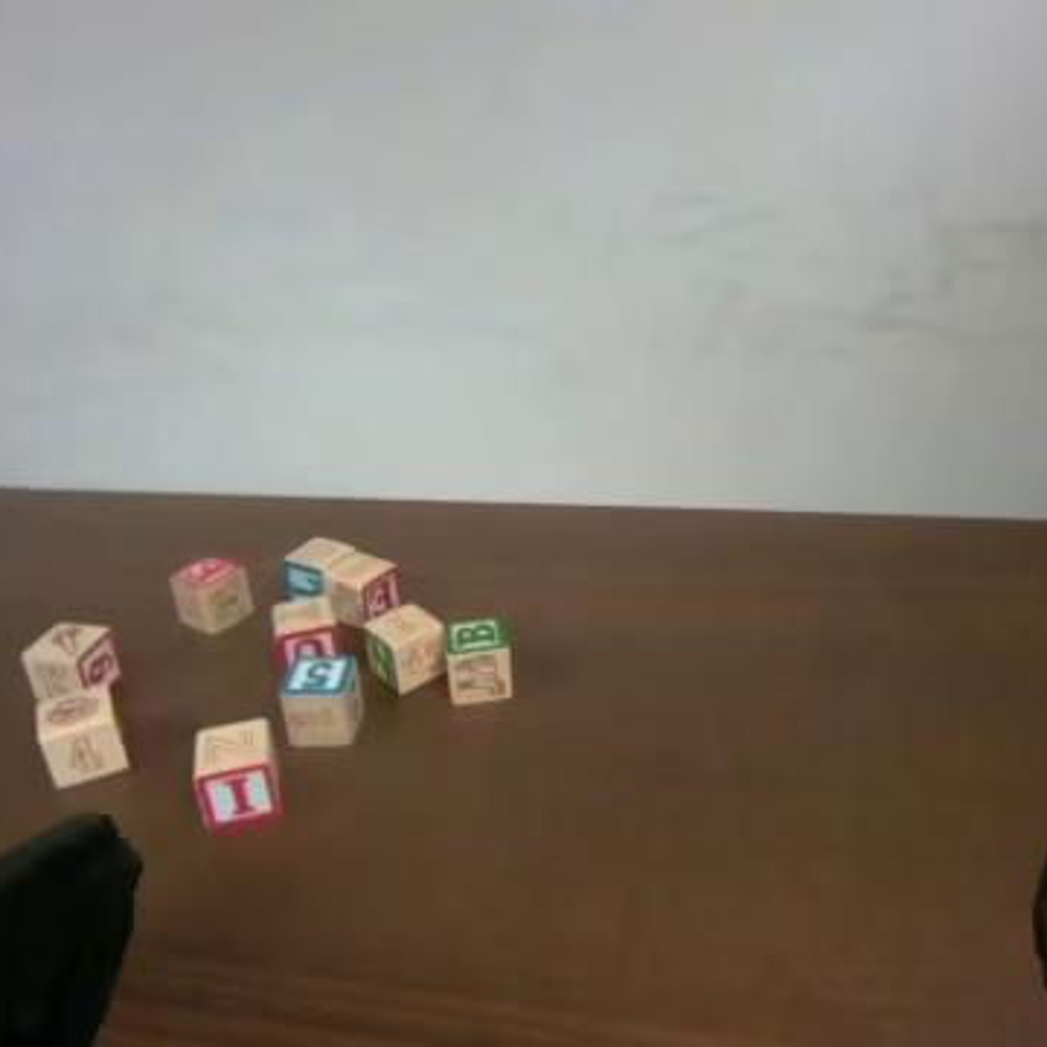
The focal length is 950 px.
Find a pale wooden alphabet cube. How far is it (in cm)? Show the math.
Location: (79, 737)
Opposite edges: (68, 697), (91, 778)
Span in the image = √((91 - 68)² + (778 - 697)²) = 84 px
True span ≈ 3.8 cm
Depth = focal length · true span / span in the image = 950 · 3.8 / 84 = 43.0 cm
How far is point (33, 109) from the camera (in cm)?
58.5
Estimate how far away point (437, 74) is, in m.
0.550
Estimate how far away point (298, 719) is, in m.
0.436
